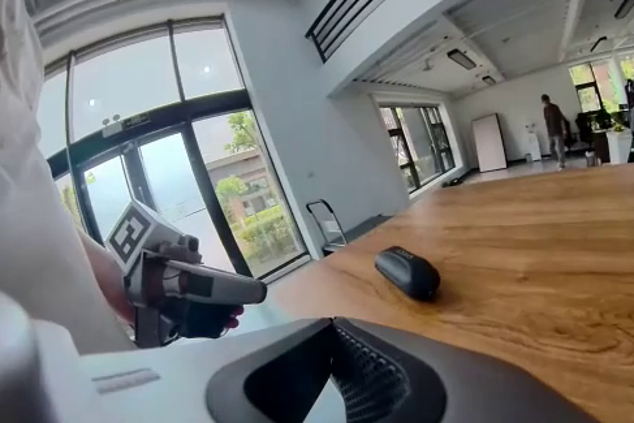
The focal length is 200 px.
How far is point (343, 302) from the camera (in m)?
0.360
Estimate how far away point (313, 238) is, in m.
2.603
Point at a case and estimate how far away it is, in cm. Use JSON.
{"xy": [409, 273], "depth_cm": 30.1}
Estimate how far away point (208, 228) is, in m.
2.189
